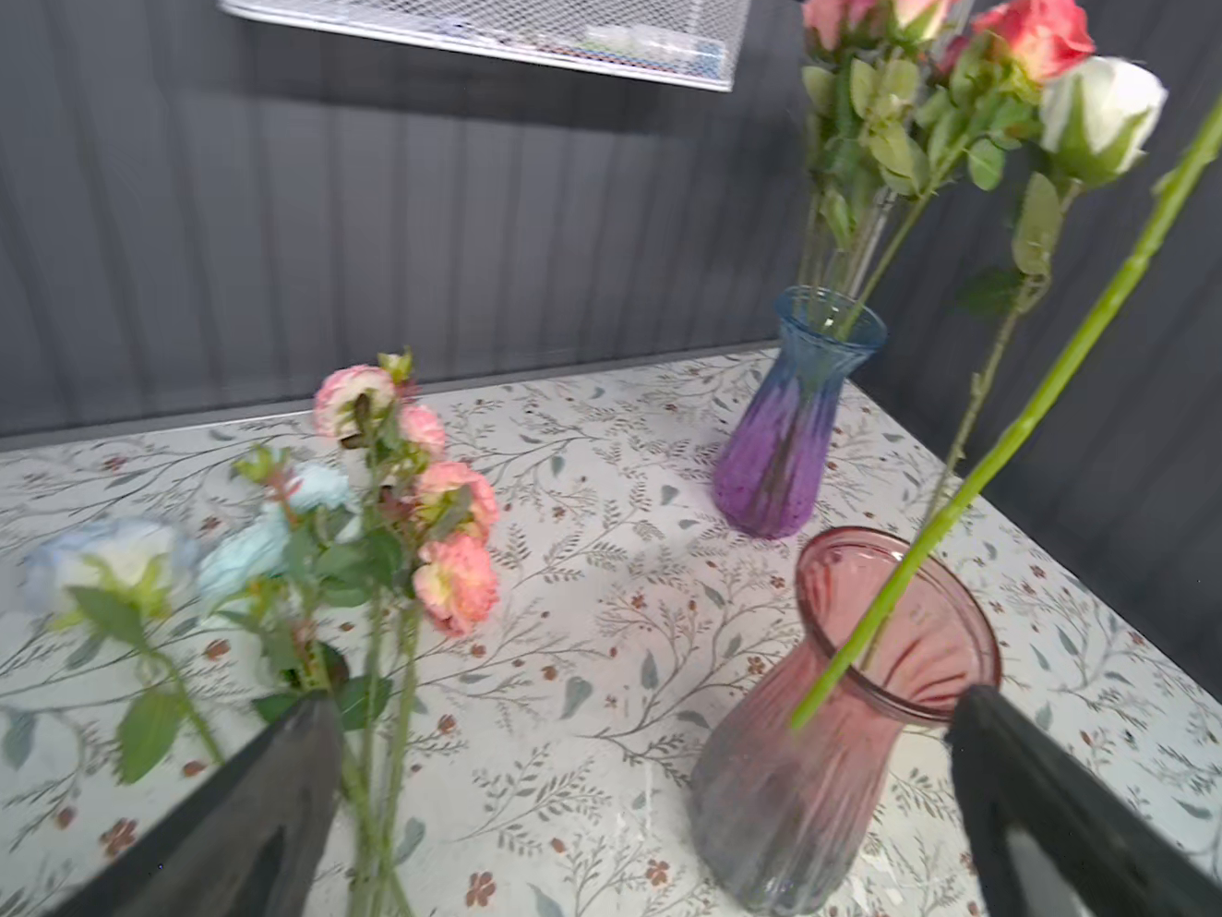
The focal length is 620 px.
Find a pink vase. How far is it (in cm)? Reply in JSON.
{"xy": [783, 791], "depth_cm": 32.6}
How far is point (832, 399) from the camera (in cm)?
55.4
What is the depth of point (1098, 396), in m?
0.695
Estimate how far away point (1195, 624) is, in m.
0.641
